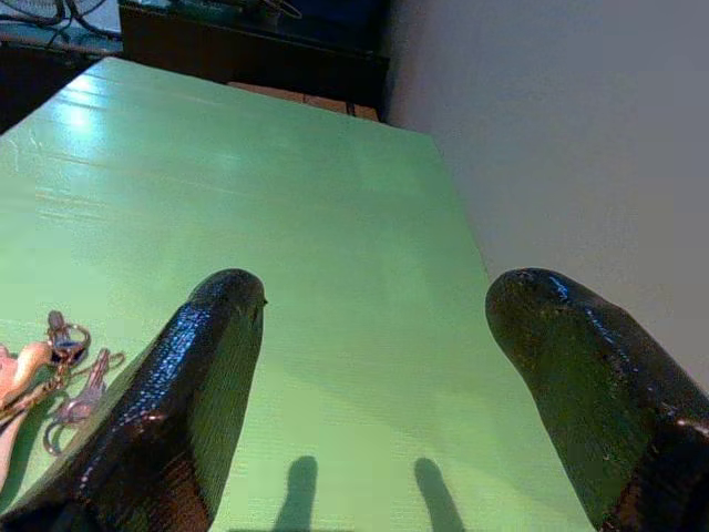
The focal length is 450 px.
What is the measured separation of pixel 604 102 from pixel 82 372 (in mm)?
339

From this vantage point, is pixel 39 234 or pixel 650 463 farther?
pixel 39 234

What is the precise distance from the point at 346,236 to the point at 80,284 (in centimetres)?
19.5

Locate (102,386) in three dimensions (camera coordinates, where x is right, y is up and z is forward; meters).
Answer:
(-0.127, -0.062, 0.224)

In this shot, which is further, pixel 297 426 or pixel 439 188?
pixel 439 188

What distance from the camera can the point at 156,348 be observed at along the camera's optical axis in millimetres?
67

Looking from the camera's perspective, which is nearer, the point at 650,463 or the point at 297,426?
the point at 650,463

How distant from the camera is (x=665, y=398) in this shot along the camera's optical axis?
0.198 feet

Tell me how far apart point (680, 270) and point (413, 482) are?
0.166m

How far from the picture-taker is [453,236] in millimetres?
411

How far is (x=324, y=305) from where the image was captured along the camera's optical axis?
30.7 centimetres

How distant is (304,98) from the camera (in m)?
0.881

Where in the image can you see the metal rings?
(84, 408)

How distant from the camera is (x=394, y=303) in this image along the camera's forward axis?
0.323 m

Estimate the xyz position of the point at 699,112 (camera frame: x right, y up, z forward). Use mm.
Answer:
(165, 72, 210)

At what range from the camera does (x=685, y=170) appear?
8.43 inches

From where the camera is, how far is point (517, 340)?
9.4 cm

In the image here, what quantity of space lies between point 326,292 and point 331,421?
0.335 ft
